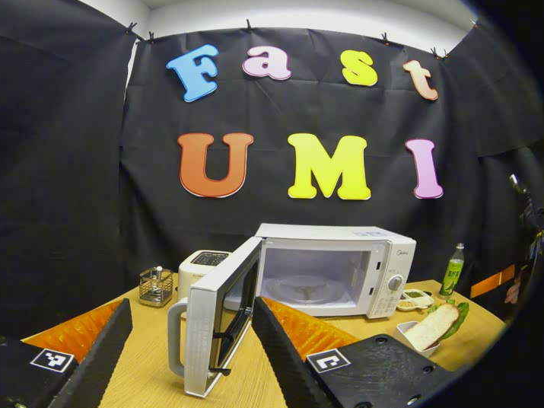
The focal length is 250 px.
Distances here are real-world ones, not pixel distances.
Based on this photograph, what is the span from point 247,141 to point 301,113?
27.5 cm

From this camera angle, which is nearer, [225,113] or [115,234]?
[115,234]

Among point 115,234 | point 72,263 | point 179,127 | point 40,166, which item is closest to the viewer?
point 40,166

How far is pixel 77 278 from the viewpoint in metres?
0.64

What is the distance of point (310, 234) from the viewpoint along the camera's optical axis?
0.58 metres

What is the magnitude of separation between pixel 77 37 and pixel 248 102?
0.83 metres

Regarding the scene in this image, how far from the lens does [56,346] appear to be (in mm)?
54

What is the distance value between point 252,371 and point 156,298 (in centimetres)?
32.8

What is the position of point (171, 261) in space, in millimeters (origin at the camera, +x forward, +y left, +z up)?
(901, 396, -271)

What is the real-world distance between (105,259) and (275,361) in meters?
0.94

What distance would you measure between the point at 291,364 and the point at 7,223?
840mm

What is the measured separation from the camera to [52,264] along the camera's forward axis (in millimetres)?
546

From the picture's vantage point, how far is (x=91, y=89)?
2.149 feet

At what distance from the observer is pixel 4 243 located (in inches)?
15.00

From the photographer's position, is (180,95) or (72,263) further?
(180,95)

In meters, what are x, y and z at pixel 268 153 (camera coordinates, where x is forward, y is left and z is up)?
(0.946, 0.009, 0.225)

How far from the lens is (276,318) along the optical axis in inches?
4.86

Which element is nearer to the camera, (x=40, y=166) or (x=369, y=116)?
(x=40, y=166)

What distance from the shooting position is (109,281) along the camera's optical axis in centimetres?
77.5

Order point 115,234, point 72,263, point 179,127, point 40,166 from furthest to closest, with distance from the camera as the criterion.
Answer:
point 179,127 > point 115,234 > point 72,263 > point 40,166

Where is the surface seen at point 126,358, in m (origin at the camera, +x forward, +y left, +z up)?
(0.284, 0.221, -0.314)

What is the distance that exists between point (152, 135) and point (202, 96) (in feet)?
0.97

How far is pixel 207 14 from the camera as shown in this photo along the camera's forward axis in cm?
96.7
